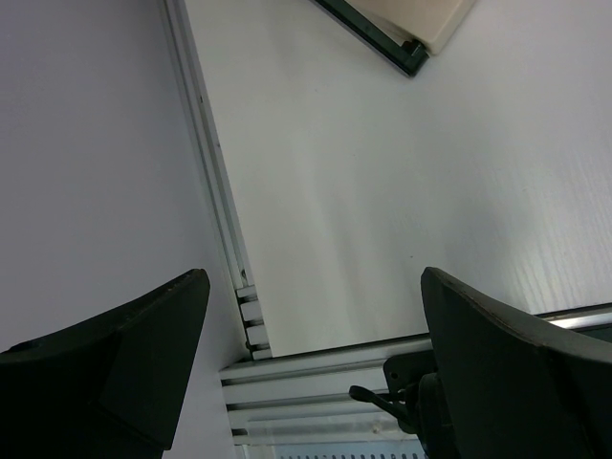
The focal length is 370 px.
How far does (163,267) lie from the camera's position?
1.408 ft

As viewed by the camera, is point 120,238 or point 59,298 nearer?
point 59,298

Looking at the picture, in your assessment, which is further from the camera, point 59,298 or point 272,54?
point 272,54

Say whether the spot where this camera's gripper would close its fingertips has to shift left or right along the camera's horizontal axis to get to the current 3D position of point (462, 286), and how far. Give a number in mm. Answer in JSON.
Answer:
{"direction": "right", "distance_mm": 47}

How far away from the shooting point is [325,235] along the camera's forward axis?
0.388m

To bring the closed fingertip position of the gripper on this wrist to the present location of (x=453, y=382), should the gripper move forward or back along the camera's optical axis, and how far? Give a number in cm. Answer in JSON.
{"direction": "back", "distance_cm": 3.5}

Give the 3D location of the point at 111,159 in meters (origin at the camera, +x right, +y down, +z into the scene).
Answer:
(-0.218, -0.077, 0.405)

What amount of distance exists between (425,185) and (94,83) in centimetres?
37.2

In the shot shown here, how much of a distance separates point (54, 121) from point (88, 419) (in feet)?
1.253

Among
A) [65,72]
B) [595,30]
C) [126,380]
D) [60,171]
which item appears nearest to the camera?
[126,380]

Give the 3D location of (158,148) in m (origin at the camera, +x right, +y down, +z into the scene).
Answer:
(-0.192, -0.102, 0.467)

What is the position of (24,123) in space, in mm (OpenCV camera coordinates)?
(-260, -96, 335)

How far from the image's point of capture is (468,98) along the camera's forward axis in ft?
1.058

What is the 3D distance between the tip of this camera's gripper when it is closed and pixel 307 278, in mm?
252

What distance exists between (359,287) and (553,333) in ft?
0.962

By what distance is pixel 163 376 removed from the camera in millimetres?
107

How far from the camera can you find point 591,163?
0.284 meters

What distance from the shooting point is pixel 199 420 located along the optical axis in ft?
1.363

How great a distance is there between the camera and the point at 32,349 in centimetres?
7.2

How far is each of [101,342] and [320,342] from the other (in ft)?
1.097

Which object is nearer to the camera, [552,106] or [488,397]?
[488,397]

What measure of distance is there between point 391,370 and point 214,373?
0.220m

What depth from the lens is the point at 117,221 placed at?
392mm

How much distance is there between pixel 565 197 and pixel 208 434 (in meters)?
0.429

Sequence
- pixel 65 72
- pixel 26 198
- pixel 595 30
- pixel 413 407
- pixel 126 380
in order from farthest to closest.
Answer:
pixel 65 72 → pixel 26 198 → pixel 595 30 → pixel 413 407 → pixel 126 380

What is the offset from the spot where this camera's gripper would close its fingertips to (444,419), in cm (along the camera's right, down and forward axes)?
(7.4, 8.8, 6.0)

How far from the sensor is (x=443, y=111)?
0.332m
